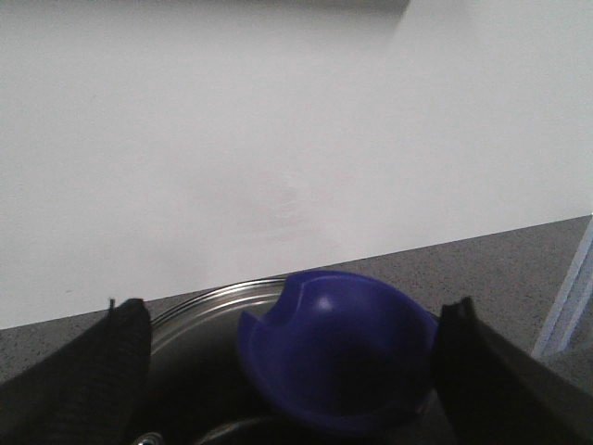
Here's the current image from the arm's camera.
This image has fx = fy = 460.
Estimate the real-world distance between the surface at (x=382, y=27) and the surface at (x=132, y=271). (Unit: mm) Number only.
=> 305
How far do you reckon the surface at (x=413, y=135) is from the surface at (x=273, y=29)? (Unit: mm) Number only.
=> 185
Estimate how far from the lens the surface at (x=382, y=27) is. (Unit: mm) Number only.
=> 399
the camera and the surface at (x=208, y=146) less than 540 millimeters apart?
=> yep
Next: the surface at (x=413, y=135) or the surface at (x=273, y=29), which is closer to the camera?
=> surface at (x=273, y=29)
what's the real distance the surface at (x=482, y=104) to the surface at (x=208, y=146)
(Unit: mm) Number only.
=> 292
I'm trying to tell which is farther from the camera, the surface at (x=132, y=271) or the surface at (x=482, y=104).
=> surface at (x=482, y=104)
